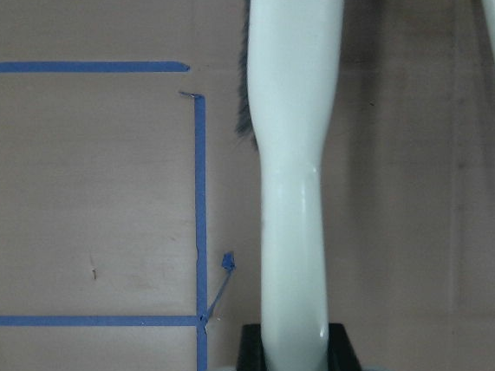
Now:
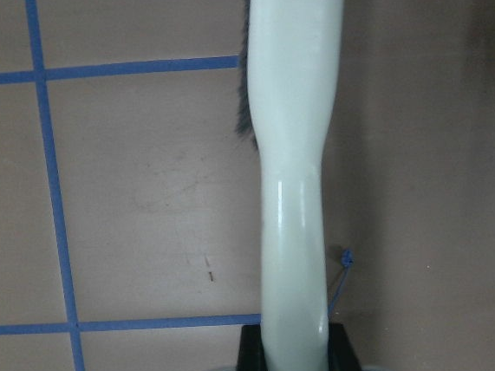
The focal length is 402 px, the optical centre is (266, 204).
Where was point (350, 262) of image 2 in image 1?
[233, 266]
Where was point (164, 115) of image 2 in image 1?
[60, 114]
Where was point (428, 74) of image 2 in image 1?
hidden
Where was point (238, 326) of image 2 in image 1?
[119, 327]
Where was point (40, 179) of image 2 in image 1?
out of view
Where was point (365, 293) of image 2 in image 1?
[246, 299]
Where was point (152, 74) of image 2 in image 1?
[51, 75]
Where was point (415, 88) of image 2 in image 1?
hidden
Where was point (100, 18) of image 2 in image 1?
[8, 22]
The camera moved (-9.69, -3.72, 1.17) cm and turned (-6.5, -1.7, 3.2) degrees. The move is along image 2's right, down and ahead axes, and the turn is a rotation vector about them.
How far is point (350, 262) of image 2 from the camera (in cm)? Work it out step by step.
Match in image 1: (233, 266)
Lens distortion: small
Corrected for the turn = (233, 266) rotated by (6.5, 1.7, -3.2) degrees = (247, 221)
Shift in x = 247 - 350 = -103 px
Pixels from centre = 247 - 266 = -19 px
Depth = (focal length × move right - pixels from centre × move ahead) / shift = (402 × (-9.69) - (-19) × 1.17) / (-103) = (-3895.38 - (-22.23)) / (-103) = -3873.15 / (-103) = 37.6 cm
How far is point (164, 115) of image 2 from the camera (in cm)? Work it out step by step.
Match in image 1: (60, 114)
Lens distortion: small
Corrected for the turn = (60, 114) rotated by (6.5, 1.7, -3.2) degrees = (63, 78)
Shift in x = 63 - 164 = -101 px
Pixels from centre = 63 - 266 = -203 px
Depth = (focal length × move right - pixels from centre × move ahead) / shift = (402 × (-9.69) - (-203) × 1.17) / (-101) = (-3895.38 - (-237.51)) / (-101) = -3657.87 / (-101) = 36.2 cm
